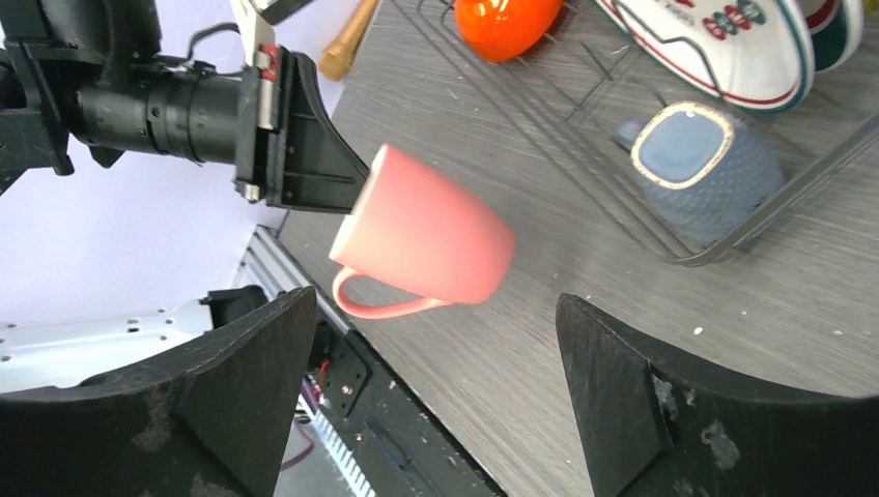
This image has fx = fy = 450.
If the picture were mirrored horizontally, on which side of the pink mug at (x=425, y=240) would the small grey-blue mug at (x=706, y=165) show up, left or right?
Left.
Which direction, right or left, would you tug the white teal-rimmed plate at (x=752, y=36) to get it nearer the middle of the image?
Left.
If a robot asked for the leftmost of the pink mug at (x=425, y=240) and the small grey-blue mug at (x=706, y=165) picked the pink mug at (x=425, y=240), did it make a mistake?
No.
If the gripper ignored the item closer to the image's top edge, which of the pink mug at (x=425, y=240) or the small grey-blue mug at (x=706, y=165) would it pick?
The pink mug.
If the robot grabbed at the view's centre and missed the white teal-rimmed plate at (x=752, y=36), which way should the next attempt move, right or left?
Right.
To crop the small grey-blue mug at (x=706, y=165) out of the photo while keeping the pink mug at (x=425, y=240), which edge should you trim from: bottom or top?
Top.
